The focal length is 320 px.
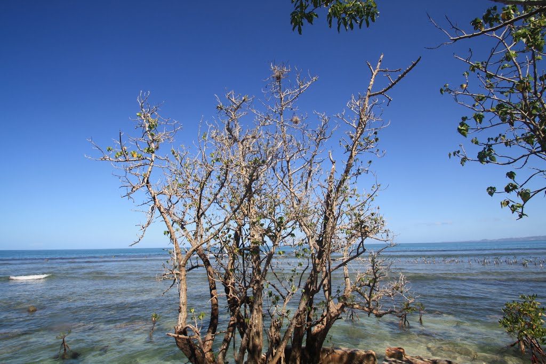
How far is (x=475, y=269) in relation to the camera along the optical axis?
36594 mm

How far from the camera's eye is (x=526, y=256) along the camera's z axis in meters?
58.8

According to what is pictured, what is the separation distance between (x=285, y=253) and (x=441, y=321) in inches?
466

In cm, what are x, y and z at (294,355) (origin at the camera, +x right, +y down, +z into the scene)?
(51, 419, 766)

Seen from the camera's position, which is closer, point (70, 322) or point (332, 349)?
point (332, 349)

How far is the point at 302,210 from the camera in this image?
23.7 ft

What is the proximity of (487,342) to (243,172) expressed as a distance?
11.5 metres

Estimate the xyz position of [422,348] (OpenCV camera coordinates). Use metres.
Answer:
(5.28, 5.92, 11.23)

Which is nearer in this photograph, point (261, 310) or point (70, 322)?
point (261, 310)

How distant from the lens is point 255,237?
7039 mm

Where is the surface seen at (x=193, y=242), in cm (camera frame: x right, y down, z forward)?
(-171, 130, 680)

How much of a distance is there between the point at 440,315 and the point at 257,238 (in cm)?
1384

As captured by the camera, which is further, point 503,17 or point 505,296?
point 505,296

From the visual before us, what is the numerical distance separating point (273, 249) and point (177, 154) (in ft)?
9.85

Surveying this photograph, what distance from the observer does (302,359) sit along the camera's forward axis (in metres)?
7.90

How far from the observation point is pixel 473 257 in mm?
57125

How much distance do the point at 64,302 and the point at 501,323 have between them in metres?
24.0

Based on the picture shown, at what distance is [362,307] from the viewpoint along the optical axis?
6809 mm

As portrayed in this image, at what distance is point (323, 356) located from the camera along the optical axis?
8438mm

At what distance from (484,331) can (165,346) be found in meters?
13.0

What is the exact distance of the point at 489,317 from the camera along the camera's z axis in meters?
15.5

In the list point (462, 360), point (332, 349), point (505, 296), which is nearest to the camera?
point (332, 349)

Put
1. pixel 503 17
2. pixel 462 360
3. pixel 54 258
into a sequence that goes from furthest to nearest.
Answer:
pixel 54 258
pixel 462 360
pixel 503 17
